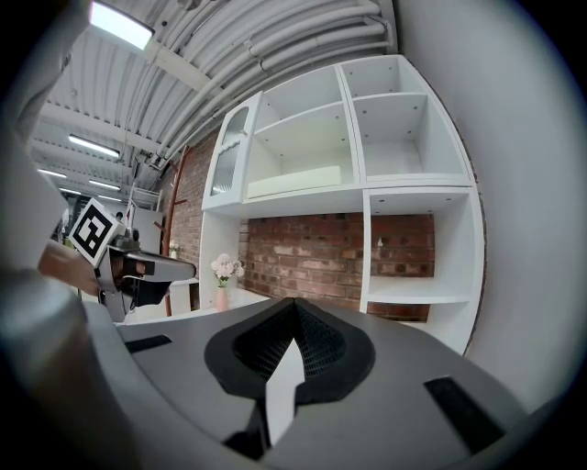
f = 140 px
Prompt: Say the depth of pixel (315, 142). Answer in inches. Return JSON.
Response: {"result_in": 22.4}

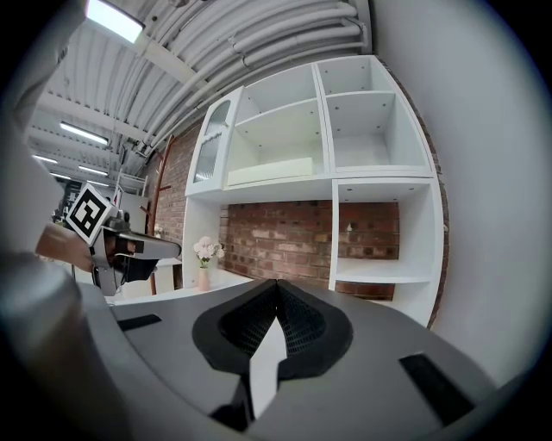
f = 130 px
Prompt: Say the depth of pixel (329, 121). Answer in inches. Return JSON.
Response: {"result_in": 13.4}

